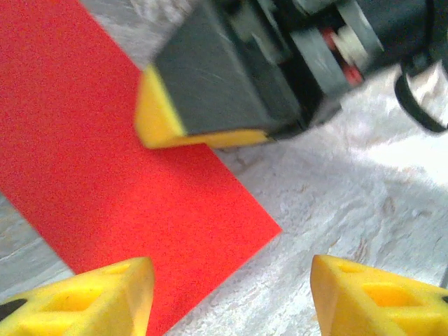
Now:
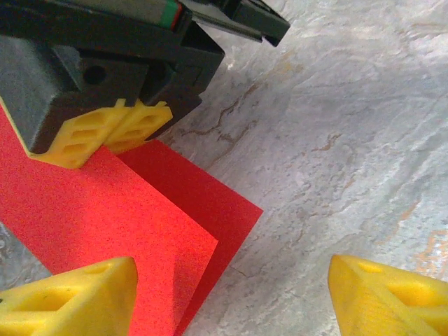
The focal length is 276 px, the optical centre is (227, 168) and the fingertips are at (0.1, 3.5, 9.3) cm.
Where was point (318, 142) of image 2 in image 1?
[296, 186]
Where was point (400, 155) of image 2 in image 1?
[335, 209]
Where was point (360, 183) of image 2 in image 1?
[314, 220]
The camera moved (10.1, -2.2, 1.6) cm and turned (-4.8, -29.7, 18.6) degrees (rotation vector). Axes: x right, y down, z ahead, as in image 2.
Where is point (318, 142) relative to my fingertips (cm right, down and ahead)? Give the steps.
In image 1: (296, 186)
Lens distortion: small
Corrected for the turn = (296, 186) rotated by (4.8, 29.7, -18.6) degrees = (487, 105)
Shift in x = 487 − 318 = 169 px
Pixels from centre = 487 − 227 = 260 px
Depth = (focal length × move right − pixels from centre × move ahead) / shift = (276 × 10.1 − 260 × 1.6) / 169 = (2787.6 − 416) / 169 = 2371.6 / 169 = 14.0 cm
Right of the camera = (x − centre x) × depth / focal length = (318 − 227) × 14.0 / 276 = 4.6 cm
Down from the camera = (y − centre y) × depth / focal length = (142 − 168) × 14.0 / 276 = -1.3 cm
Offset = (right, down, depth) − fingertips = (4.6, -1.3, 14.0) − (0.1, 3.5, 9.3) = (4.5, -4.8, 4.7) cm
If I closed now, would that point be between the fingertips? no
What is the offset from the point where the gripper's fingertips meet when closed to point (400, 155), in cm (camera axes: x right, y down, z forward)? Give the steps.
In image 1: (335, 209)
Lens distortion: small
Corrected for the turn = (335, 209) rotated by (4.8, 29.7, -18.6) degrees = (573, 114)
Shift in x = 573 − 400 = 173 px
Pixels from centre = 573 − 227 = 346 px
Depth = (focal length × move right − pixels from centre × move ahead) / shift = (276 × 10.1 − 346 × 1.6) / 173 = (2787.6 − 553.6) / 173 = 2234 / 173 = 12.9 cm
Right of the camera = (x − centre x) × depth / focal length = (400 − 227) × 12.9 / 276 = 8.1 cm
Down from the camera = (y − centre y) × depth / focal length = (155 − 168) × 12.9 / 276 = -0.6 cm
Offset = (right, down, depth) − fingertips = (8.1, -0.6, 12.9) − (0.1, 3.5, 9.3) = (8.0, -4.1, 3.6) cm
If I closed now, would that point be between the fingertips? no
